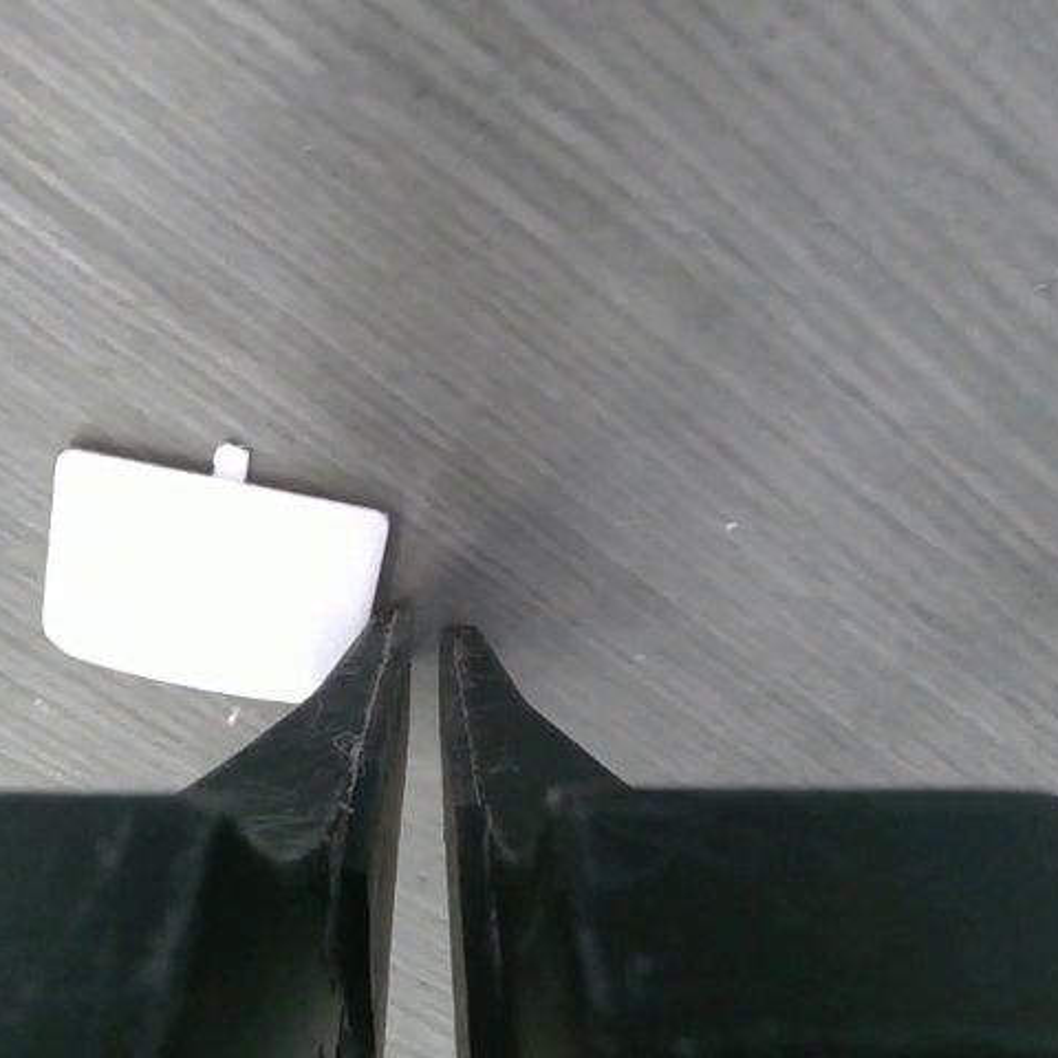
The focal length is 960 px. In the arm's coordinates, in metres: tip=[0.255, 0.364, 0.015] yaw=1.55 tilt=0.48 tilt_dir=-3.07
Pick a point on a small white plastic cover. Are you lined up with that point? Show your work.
Small white plastic cover: at (210, 571)
Spot straight below the gripper: (420, 634)
Offset right in the picture ≈ -0.032 m
Offset up in the picture ≈ 0.011 m
Picture right, in the arm's axes = (cos(yaw), sin(yaw)) = (cos(1.55), sin(1.55)) = (0.021, 1.000)
Picture up, in the arm's axes = (-sin(yaw), cos(yaw)) = (-1.000, 0.021)
Move = offset right · picture right + offset up · picture up = -0.032 · (0.021, 1.000) + 0.011 · (-1.000, 0.021) = (-0.012, -0.032) m
New position = tip + move = (0.255, 0.364) + (-0.012, -0.032) = (0.243, 0.332) m
Length of the move = √((-0.012)² + (-0.032)²) = 0.034 m
Lined up (within 0.02 m)? 0.034 ≥ 0.02, so no
